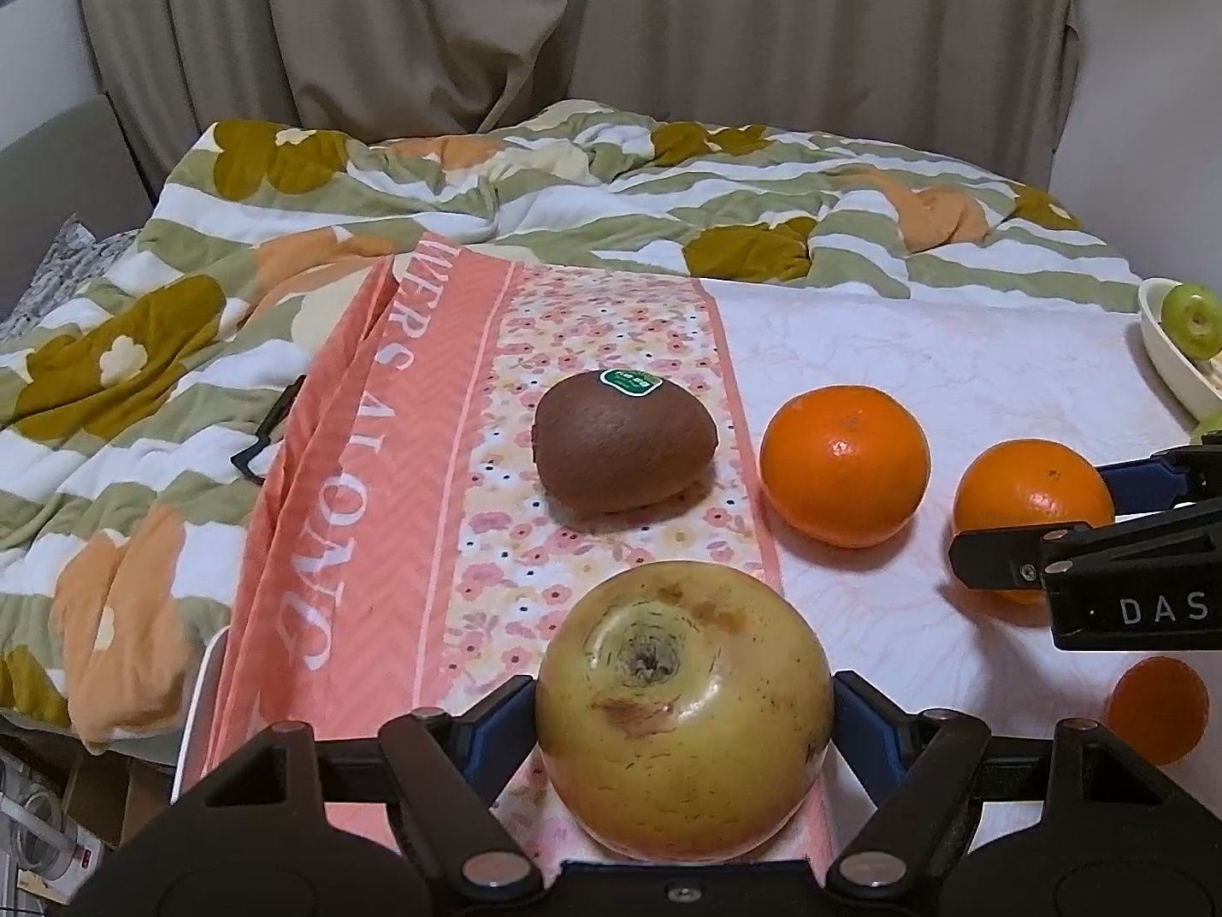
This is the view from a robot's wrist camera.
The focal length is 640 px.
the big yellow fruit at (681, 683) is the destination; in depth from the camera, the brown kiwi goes closer
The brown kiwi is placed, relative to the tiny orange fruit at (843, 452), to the left in this shot.
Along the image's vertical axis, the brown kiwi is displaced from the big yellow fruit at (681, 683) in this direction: up.
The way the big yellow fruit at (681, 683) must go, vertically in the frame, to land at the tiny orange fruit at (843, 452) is up.
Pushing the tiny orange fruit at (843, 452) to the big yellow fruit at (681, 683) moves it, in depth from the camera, closer
